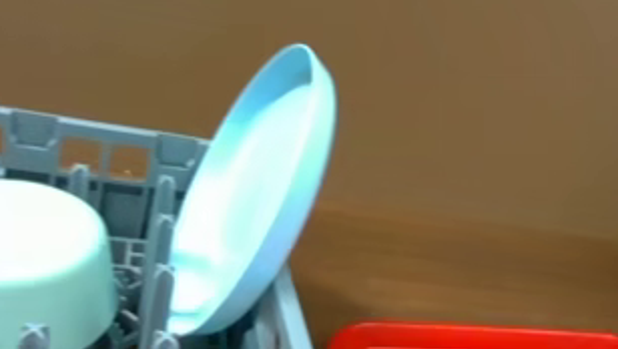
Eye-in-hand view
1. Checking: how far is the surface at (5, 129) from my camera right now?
430 mm
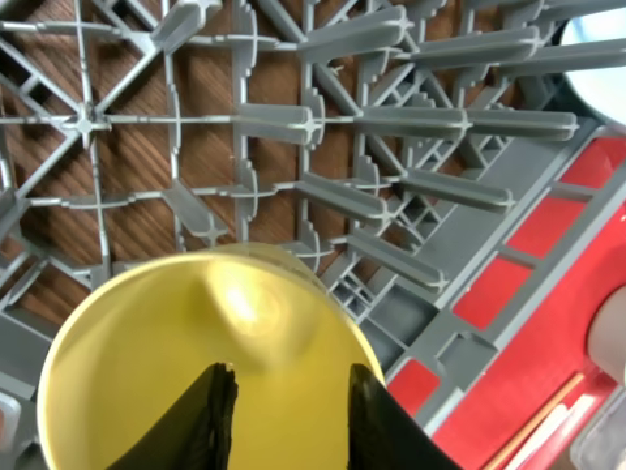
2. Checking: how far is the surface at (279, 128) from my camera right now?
173 mm
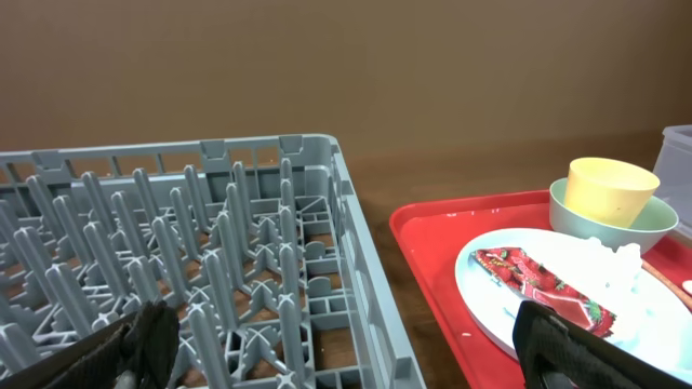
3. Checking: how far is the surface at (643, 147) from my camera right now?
656 mm
